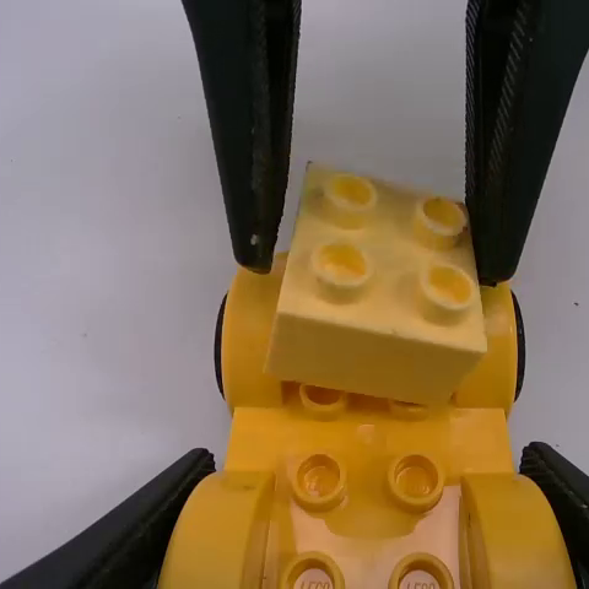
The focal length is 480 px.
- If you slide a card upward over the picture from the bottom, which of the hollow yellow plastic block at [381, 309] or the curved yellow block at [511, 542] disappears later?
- The hollow yellow plastic block.
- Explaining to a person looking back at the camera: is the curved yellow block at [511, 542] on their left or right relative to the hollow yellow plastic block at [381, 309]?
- Left.
